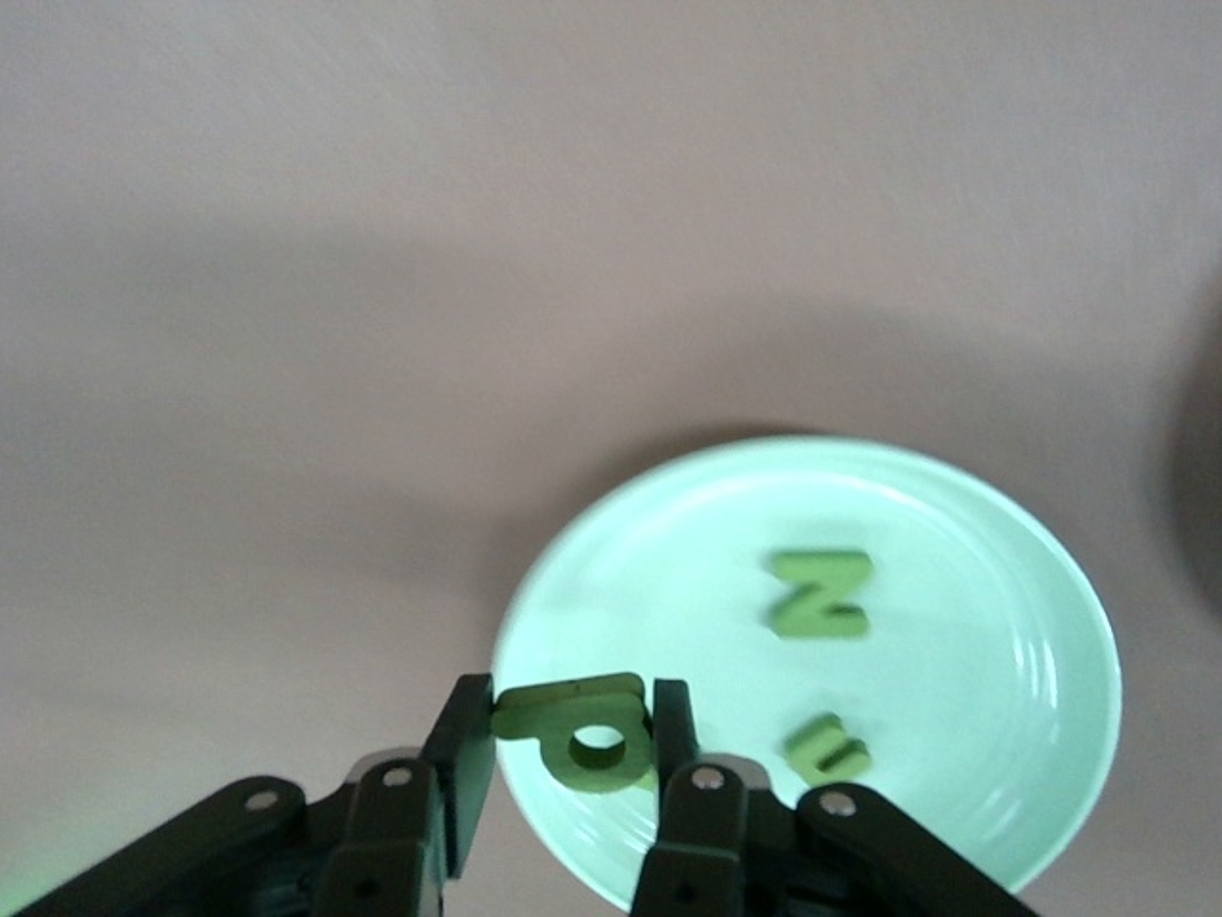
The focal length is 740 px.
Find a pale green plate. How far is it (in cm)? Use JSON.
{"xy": [978, 692], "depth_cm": 25.3}
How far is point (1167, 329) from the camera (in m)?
0.215
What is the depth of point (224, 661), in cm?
28.7
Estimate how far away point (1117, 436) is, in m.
0.226
